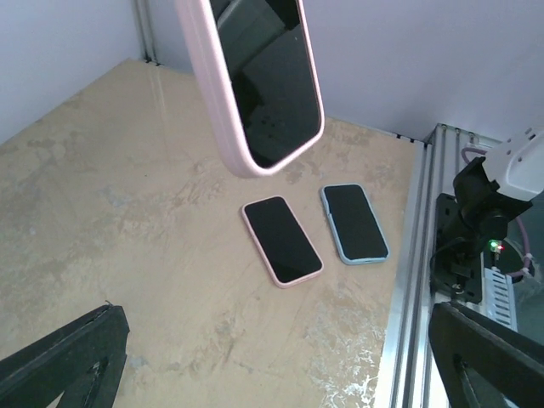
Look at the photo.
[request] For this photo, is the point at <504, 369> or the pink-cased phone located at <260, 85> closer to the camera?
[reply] The point at <504, 369>
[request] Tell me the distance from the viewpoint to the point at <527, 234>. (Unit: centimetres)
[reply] 56.3 cm
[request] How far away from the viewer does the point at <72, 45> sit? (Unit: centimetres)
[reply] 65.4 cm
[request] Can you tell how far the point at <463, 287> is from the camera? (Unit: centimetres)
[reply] 47.3 cm
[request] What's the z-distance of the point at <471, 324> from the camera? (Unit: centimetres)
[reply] 7.5 cm
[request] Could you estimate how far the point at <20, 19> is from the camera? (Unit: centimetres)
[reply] 54.9 cm
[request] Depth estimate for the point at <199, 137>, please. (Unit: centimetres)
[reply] 64.1 cm
